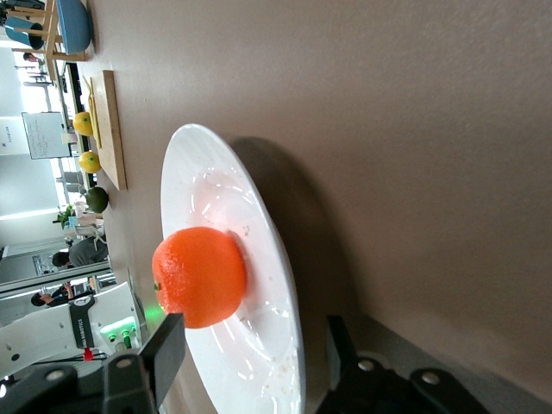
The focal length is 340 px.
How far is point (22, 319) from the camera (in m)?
0.735
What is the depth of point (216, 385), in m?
0.276
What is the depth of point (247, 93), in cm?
21.5
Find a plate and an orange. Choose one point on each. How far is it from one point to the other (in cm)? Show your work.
Plate: pixel (259, 345), depth ≈ 24.7 cm
Orange: pixel (200, 277), depth ≈ 22.0 cm
Gap in the image plane ≈ 6.7 cm
Depth gap = 24.7 − 22.0 = 2.7 cm
Straight-line distance = √(gap in the image plane² + depth gap²) = √(6.7² + 2.7²) = 7.2 cm
